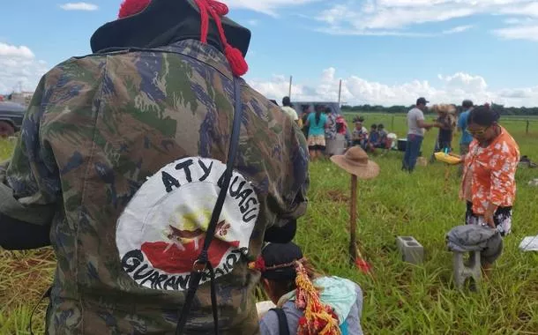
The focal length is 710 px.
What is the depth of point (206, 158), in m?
2.324
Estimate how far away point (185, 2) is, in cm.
241.1
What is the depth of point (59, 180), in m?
2.285
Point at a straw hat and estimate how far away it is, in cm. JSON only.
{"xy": [356, 163], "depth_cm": 475.5}
